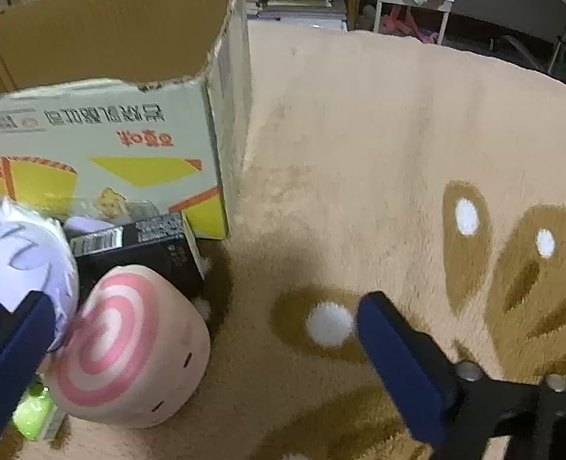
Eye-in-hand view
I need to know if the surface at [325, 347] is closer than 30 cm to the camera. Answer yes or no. yes
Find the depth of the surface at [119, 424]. roughly 0.137 m
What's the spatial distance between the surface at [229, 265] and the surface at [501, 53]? roughly 1.318 m
